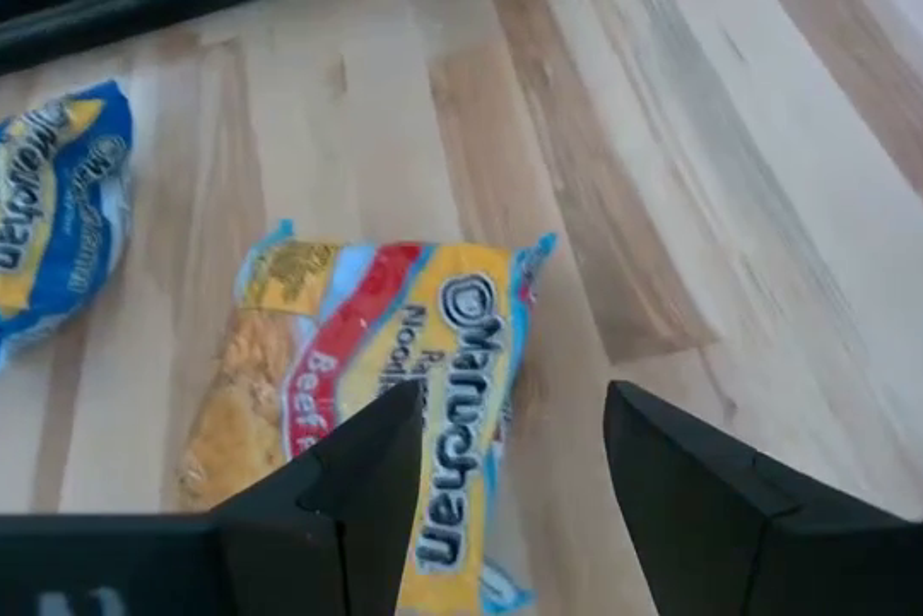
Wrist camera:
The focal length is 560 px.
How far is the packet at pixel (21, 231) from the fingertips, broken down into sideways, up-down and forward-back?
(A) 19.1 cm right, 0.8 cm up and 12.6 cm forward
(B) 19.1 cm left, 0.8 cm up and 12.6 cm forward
(B)
